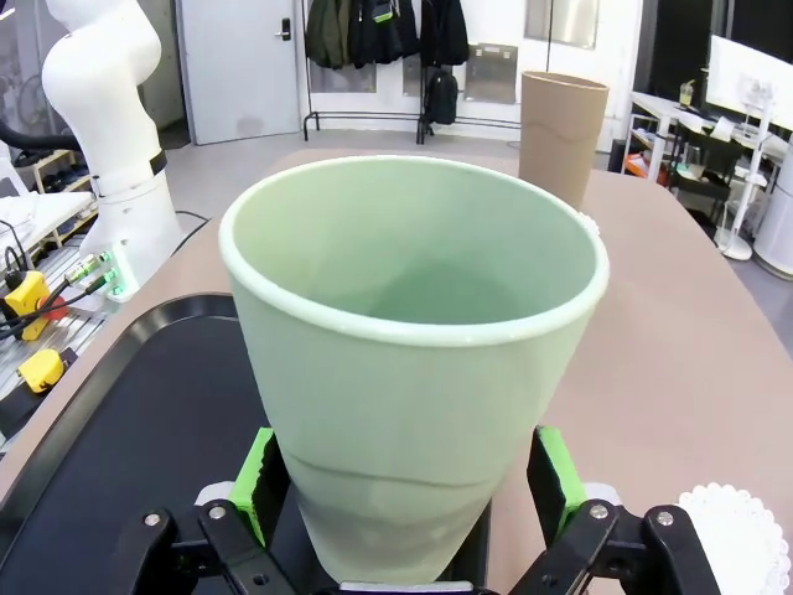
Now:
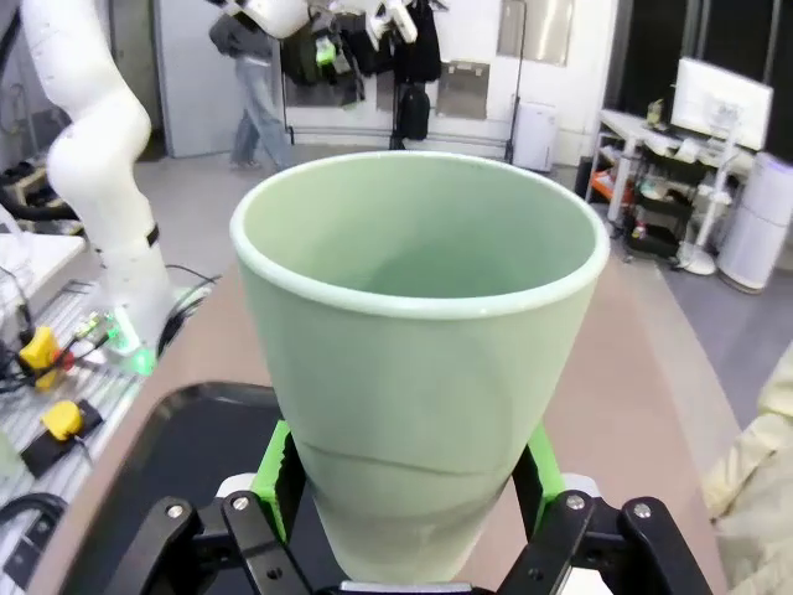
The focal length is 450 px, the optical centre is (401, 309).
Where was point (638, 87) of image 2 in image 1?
[668, 71]
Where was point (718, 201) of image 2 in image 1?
[754, 182]
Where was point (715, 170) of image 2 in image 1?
[751, 151]
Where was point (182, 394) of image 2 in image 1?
[166, 311]
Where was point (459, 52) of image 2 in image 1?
[486, 35]
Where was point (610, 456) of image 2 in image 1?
[723, 389]
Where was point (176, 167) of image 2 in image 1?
[199, 153]
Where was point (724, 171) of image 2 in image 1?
[759, 152]
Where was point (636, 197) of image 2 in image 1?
[672, 178]
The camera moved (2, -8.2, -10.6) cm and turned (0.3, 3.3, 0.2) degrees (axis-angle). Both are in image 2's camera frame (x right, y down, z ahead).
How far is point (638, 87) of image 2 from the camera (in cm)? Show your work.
Same point in image 1: (668, 71)
Lens distortion: too large to triangulate
Depth ≈ 328.8 cm
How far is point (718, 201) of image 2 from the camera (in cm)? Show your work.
Same point in image 1: (754, 182)
Lens distortion: too large to triangulate
Depth ≈ 215.5 cm
